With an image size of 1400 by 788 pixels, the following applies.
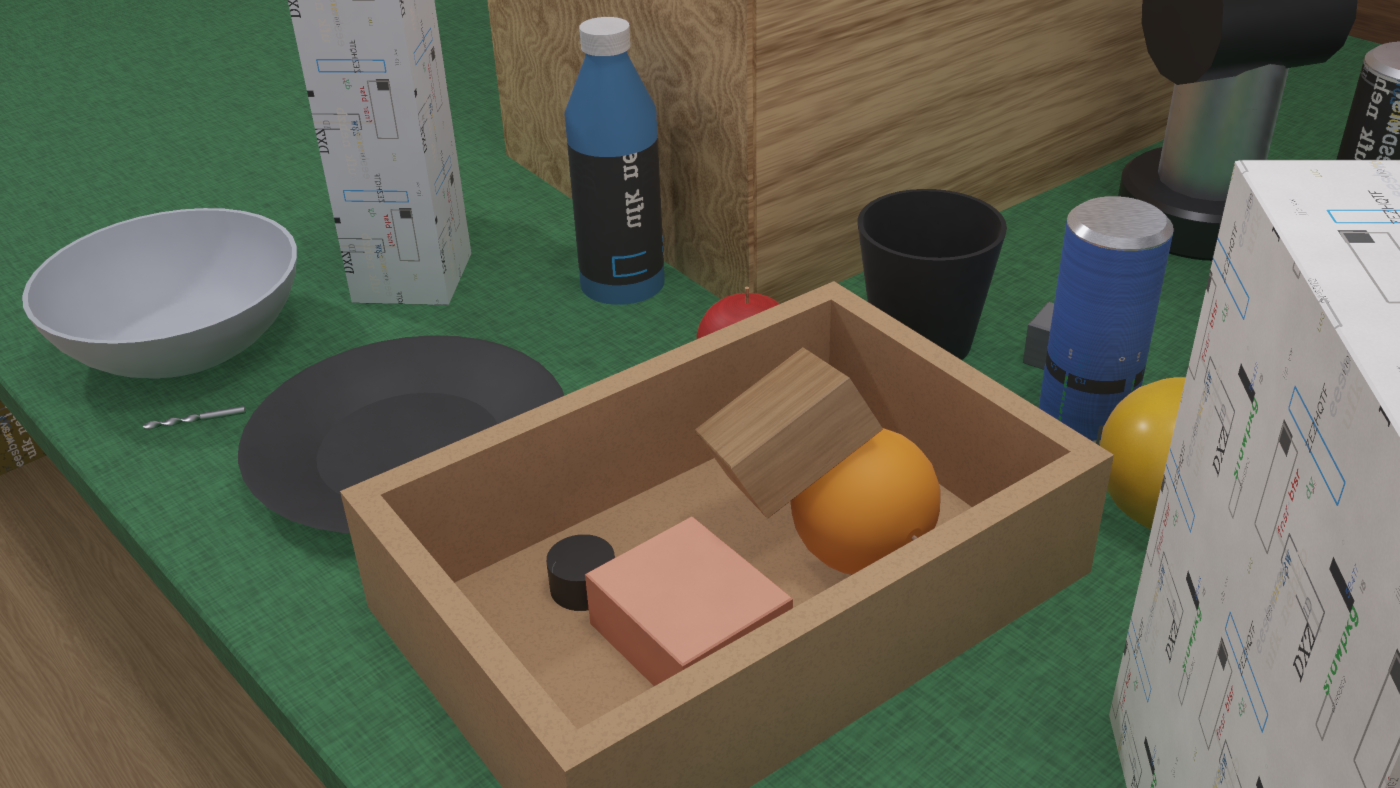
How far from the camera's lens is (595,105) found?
0.810 metres

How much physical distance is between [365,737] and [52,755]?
965mm

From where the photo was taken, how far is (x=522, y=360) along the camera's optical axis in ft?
2.634

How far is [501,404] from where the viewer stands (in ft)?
2.579

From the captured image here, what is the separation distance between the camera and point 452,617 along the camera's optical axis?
0.552 metres

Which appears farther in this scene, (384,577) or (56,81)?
(56,81)

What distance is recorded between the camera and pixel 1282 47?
836 millimetres

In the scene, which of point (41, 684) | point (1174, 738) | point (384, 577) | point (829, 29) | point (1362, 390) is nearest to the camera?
point (1362, 390)

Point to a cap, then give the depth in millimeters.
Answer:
(574, 568), 648 millimeters

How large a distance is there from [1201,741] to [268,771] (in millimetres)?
1112

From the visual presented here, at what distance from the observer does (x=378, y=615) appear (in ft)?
2.134

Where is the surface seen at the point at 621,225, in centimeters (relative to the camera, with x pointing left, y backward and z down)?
(5.0, -85.1, -10.7)

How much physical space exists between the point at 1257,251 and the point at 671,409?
13.84 inches

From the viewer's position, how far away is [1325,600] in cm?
36.1

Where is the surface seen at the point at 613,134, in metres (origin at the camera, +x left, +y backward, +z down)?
(0.053, -0.814, -0.158)

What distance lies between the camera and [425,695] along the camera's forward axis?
2.021ft

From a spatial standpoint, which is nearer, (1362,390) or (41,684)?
(1362,390)

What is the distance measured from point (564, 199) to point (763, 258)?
0.739 feet

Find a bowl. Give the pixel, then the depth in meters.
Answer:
(164, 291), 0.892 meters
